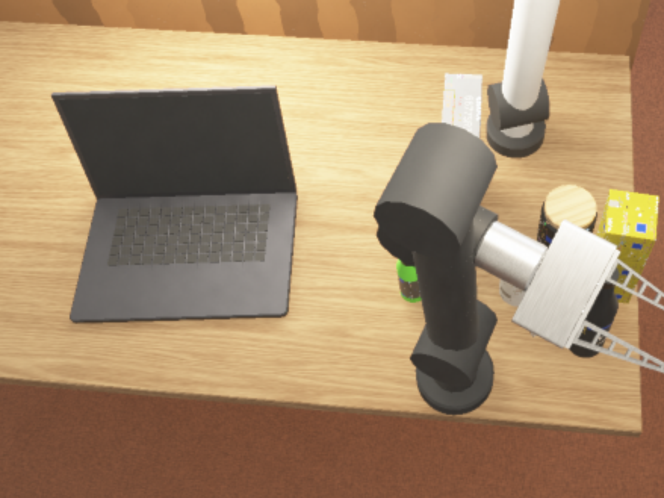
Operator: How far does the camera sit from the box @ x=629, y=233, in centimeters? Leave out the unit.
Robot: 106
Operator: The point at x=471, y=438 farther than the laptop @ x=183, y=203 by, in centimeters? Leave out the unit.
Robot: 59
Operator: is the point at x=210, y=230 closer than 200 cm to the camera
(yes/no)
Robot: yes
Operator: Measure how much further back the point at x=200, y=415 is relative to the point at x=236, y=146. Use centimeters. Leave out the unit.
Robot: 81
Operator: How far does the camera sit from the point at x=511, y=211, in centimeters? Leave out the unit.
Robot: 134
